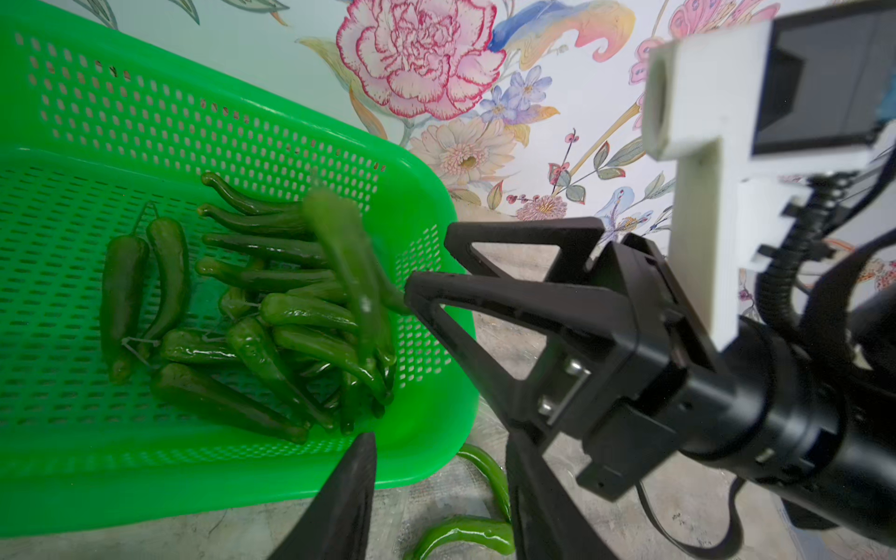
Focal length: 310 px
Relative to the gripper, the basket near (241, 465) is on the left.
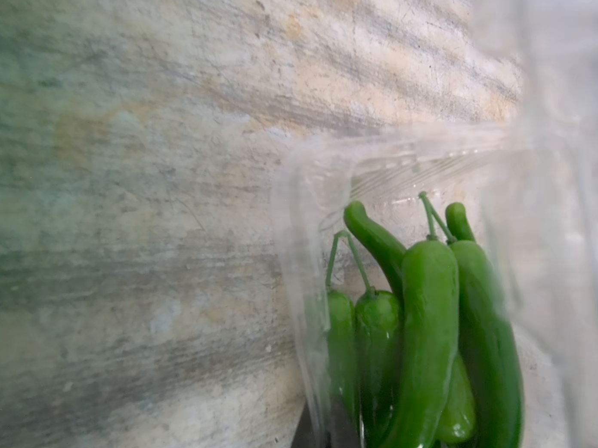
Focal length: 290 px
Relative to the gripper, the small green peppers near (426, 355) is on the right.
